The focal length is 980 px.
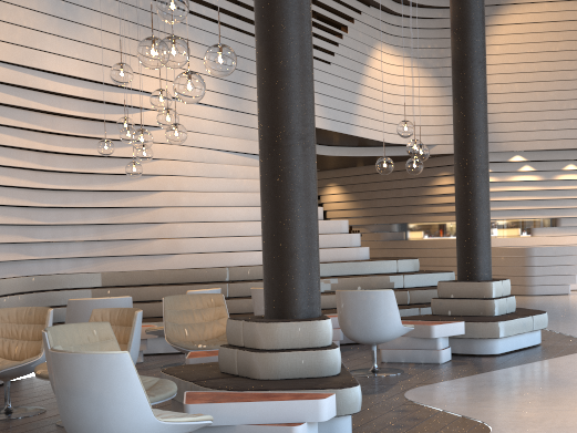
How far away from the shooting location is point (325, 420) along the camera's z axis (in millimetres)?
5192

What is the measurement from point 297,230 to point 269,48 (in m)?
1.18

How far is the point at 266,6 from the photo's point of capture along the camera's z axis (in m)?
6.34

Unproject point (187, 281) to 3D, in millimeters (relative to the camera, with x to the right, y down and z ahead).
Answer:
(-1150, 756, 11355)

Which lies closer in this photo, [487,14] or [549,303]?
[549,303]

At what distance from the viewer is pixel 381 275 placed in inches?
470

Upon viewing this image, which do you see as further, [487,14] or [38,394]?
[487,14]

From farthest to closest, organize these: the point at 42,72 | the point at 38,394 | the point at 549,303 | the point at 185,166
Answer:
the point at 549,303
the point at 185,166
the point at 42,72
the point at 38,394

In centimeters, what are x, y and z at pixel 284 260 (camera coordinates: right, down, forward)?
(-3, 29, 627)

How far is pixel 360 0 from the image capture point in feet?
55.1

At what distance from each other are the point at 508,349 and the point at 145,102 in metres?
4.79

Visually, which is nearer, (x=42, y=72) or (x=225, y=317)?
(x=225, y=317)

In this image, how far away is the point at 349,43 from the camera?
638 inches

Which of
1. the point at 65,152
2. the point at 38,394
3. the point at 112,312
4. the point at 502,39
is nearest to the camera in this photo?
the point at 112,312

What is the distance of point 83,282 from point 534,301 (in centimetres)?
835

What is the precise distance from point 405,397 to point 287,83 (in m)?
2.57

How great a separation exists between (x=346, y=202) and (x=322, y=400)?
54.9 ft

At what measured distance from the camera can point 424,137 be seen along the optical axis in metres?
18.2

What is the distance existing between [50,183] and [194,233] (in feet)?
6.18

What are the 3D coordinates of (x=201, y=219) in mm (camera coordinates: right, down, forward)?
(-1014, 44, 11573)

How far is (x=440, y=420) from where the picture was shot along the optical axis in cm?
635

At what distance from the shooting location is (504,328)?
30.9ft

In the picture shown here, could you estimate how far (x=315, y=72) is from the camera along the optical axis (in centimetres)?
1496
